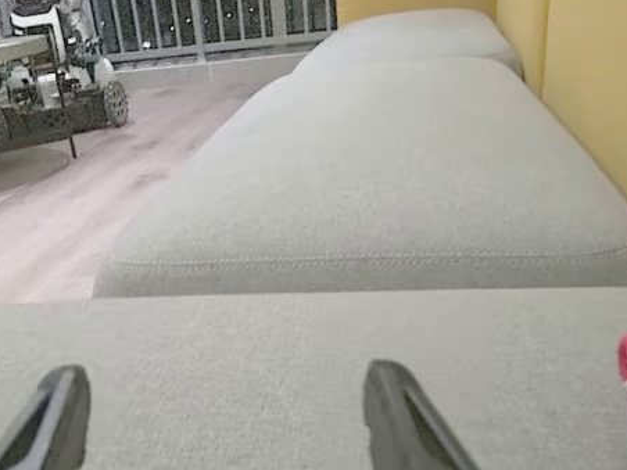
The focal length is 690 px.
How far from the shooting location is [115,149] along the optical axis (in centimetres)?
279.9

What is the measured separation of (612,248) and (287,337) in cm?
36.9

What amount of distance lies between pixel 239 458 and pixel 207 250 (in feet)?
1.323

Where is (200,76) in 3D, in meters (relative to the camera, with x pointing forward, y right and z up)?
(4.230, -0.692, 0.948)

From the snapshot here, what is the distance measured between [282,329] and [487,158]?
0.475 meters

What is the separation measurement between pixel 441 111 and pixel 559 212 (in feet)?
1.331

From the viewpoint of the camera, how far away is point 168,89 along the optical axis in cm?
405.1

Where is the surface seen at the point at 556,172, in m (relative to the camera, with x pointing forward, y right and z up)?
(0.796, 0.260, 0.064)

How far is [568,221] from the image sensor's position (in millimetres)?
683

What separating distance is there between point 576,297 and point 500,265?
0.178 meters

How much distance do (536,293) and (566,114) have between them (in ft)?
2.825

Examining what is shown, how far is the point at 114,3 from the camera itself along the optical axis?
4335mm

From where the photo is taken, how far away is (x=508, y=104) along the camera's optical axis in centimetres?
109.8

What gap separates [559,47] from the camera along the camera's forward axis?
1.398m

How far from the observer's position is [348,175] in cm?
79.8

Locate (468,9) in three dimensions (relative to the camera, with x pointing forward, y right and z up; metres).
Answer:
(2.827, 0.572, 0.846)

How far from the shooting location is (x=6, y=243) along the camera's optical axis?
1.804m

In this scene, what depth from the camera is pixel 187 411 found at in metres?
0.342
